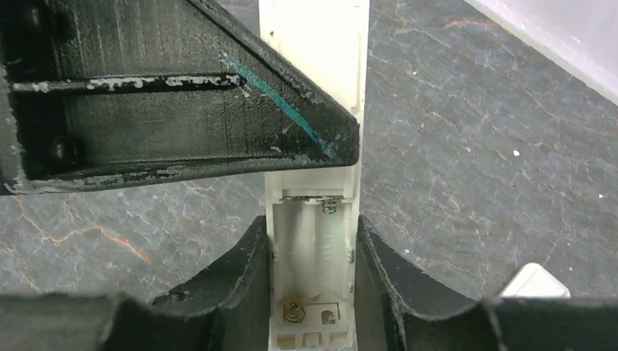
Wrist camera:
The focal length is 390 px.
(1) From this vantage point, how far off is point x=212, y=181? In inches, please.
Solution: 17.3 inches
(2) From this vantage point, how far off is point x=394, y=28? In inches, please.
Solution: 20.9 inches
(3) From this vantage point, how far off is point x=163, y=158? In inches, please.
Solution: 3.9 inches
